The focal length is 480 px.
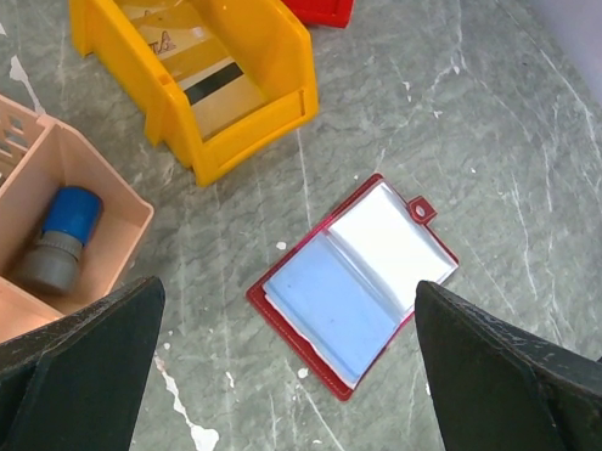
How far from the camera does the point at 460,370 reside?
11.9 centimetres

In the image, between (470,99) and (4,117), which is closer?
(4,117)

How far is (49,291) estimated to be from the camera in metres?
0.272

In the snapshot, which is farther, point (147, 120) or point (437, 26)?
point (437, 26)

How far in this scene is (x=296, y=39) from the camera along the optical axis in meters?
0.344

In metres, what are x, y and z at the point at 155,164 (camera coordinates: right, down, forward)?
(-0.108, -0.045, 0.350)

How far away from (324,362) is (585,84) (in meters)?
0.512

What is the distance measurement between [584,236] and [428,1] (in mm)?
308

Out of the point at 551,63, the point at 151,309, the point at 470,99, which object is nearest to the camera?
the point at 151,309

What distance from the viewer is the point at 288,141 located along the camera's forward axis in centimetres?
40.2

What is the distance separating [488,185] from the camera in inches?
18.55

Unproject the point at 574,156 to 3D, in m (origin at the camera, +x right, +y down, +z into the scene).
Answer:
(0.309, -0.078, 0.540)

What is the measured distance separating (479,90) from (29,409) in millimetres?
532

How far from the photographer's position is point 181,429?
11.60 inches

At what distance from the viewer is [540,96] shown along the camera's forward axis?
55.6cm

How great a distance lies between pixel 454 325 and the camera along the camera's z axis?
12.3cm

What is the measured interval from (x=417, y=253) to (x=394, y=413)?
12.2cm

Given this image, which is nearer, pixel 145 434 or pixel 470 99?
pixel 145 434

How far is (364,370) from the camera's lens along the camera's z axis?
13.45 inches

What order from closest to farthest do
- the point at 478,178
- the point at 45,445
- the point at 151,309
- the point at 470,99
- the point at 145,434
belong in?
the point at 45,445, the point at 151,309, the point at 145,434, the point at 478,178, the point at 470,99

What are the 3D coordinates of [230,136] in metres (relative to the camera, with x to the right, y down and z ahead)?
(-0.049, -0.061, 0.330)

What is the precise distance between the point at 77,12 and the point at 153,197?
0.447 feet

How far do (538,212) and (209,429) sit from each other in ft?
1.243
